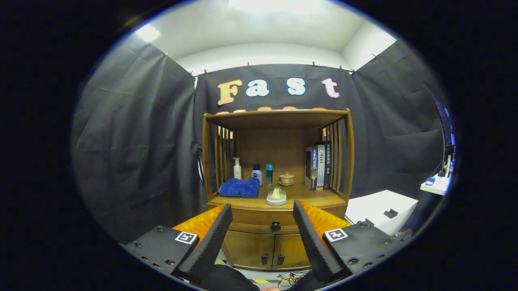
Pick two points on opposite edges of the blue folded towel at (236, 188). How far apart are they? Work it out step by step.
Physical size ≈ 17.6 cm
Opposite edges: (219, 189), (259, 187)
Size in pixels = √((259 − 219)² + (189 − 187)²) = 40 px
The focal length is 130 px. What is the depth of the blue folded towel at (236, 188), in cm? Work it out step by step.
Depth = focal length × physical size ÷ size in pixels = 130 × 17.6 ÷ 40 = 57.2 cm
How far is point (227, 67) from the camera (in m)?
1.524
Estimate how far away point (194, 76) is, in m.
1.520
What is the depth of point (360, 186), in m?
1.089
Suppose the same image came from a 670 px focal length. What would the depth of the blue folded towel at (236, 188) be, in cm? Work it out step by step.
Depth = focal length × physical size ÷ size in pixels = 670 × 17.6 ÷ 40 = 294.8 cm
